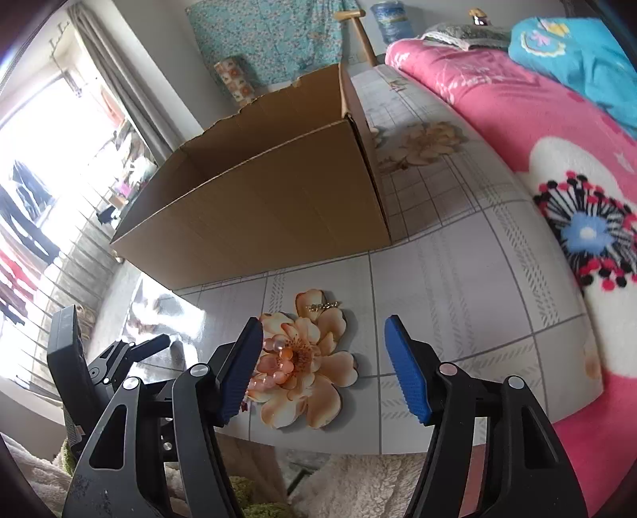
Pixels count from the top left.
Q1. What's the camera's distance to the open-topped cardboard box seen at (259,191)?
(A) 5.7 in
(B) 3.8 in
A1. A

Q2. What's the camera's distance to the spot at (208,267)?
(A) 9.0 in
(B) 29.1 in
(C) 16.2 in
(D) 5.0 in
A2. A

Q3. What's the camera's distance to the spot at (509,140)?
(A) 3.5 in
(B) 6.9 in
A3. B

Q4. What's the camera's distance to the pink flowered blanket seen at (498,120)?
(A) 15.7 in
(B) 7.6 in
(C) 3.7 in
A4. B

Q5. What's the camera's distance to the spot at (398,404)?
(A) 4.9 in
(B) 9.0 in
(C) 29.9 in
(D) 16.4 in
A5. A

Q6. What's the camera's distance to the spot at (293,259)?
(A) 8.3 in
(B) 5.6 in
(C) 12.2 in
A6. A

